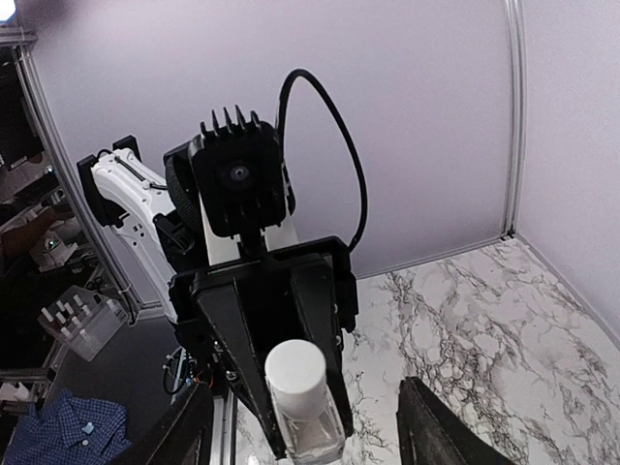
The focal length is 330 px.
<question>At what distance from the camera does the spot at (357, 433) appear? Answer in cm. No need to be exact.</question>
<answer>The depth is 44 cm.</answer>
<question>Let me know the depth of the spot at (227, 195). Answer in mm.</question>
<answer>I'd estimate 137 mm.</answer>
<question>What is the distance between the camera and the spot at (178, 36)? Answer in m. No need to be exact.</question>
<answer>That's 0.52 m.</answer>
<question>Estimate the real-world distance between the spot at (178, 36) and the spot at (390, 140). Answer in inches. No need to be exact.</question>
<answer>I get 19 in.</answer>
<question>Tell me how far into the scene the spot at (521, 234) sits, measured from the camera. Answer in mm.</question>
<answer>The depth is 754 mm.</answer>
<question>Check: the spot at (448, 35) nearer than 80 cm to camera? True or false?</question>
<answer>True</answer>
